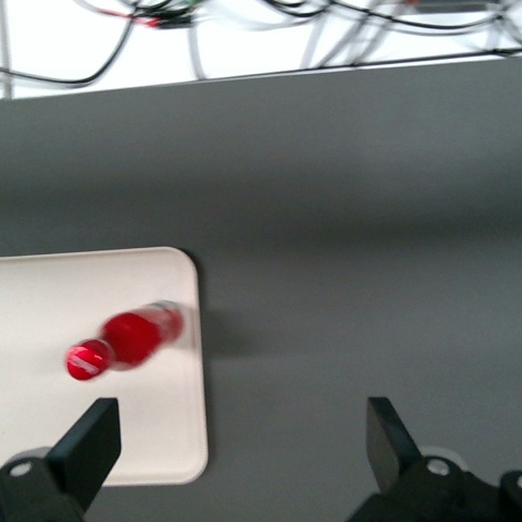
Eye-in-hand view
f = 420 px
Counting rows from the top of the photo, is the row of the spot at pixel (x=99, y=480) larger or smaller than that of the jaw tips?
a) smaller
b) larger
b
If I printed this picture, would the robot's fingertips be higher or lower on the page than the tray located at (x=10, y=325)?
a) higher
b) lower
b
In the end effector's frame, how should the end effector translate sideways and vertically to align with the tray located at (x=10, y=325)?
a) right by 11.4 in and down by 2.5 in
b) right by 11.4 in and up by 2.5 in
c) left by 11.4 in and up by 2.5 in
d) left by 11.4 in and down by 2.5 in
d
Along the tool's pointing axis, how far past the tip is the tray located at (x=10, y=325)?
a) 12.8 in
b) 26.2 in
a
